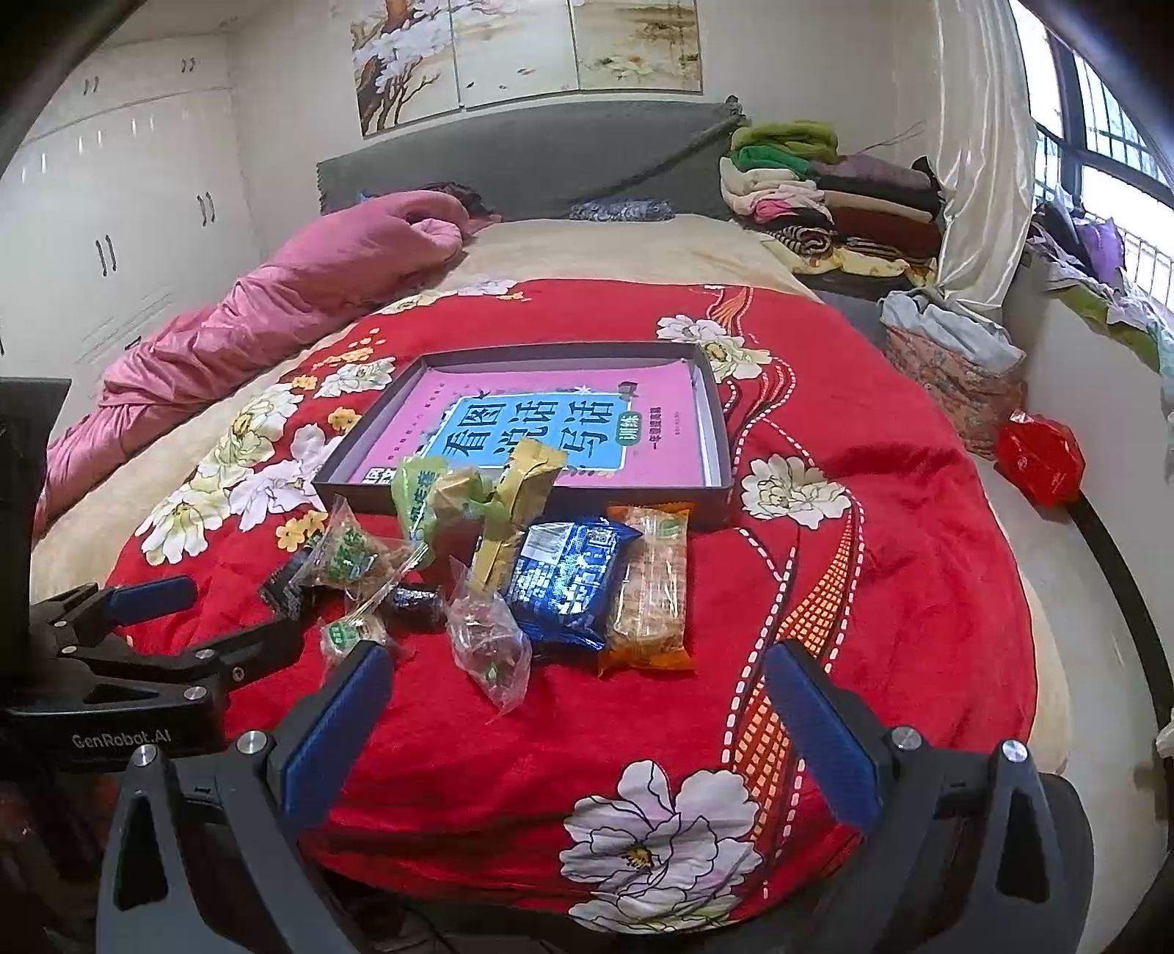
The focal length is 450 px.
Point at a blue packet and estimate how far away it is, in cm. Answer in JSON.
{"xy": [569, 568], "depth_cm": 22.5}
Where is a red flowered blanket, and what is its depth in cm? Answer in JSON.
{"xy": [642, 803], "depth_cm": 17.5}
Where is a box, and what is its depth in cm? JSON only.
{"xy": [633, 412], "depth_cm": 37.9}
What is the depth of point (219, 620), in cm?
24.4
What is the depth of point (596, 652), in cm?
22.6
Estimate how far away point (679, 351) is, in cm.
42.1
